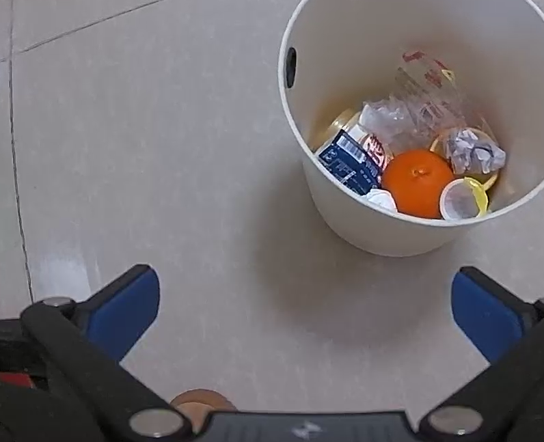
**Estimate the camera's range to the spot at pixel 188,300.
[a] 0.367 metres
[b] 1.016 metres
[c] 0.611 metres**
[c] 0.611 metres

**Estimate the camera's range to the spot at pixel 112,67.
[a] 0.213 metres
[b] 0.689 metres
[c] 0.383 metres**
[b] 0.689 metres

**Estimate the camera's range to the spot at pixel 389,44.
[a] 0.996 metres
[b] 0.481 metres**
[b] 0.481 metres

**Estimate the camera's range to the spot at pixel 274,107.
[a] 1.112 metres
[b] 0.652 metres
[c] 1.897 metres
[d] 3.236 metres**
[b] 0.652 metres

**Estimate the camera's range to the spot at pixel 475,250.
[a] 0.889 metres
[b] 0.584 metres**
[b] 0.584 metres

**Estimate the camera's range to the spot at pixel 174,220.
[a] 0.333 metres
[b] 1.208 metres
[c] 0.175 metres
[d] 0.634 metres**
[d] 0.634 metres

